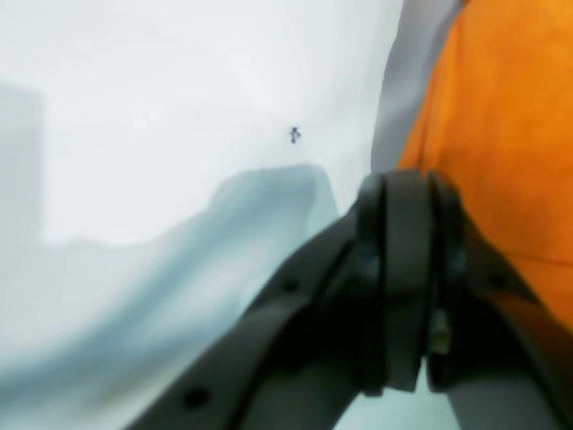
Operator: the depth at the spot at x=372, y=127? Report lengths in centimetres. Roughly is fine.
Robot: 17 cm
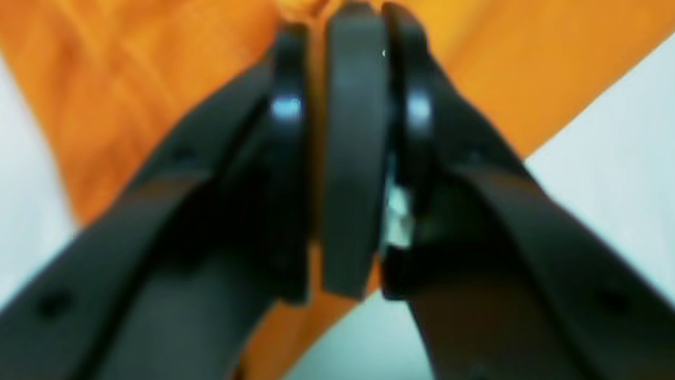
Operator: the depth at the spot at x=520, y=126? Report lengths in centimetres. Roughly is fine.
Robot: 28 cm
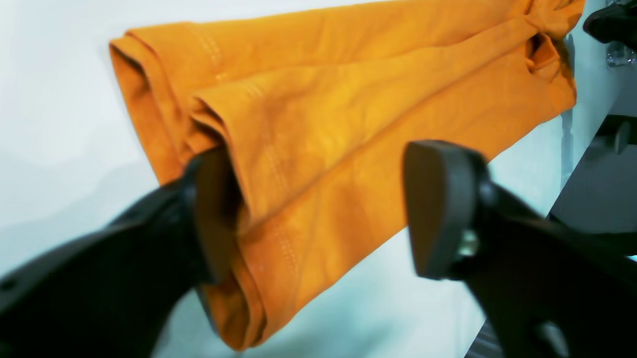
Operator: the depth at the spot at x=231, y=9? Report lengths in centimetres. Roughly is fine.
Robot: 18 cm
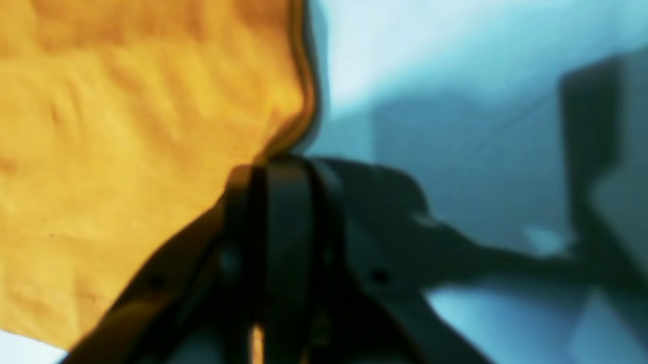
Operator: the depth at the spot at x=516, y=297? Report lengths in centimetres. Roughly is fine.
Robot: 12 cm
